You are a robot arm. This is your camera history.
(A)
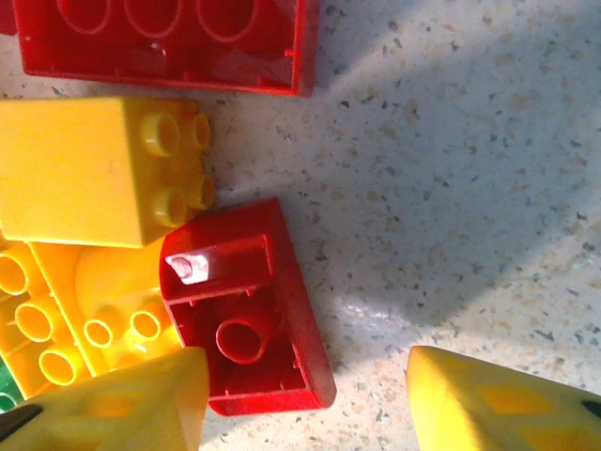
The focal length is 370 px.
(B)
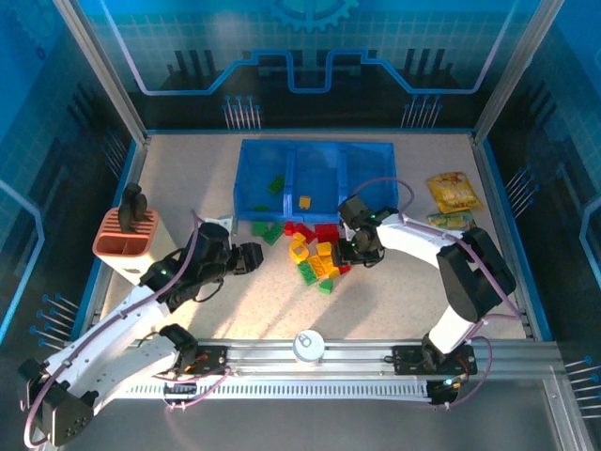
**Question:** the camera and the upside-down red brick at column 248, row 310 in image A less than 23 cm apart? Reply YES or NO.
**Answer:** YES

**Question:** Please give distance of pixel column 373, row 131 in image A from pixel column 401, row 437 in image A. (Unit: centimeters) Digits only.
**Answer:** 9.8

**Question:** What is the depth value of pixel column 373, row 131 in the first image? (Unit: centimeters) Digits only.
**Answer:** 9.3

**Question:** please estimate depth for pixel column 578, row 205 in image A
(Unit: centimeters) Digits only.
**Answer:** 8.9

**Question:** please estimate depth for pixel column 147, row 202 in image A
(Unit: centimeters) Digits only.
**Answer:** 7.9

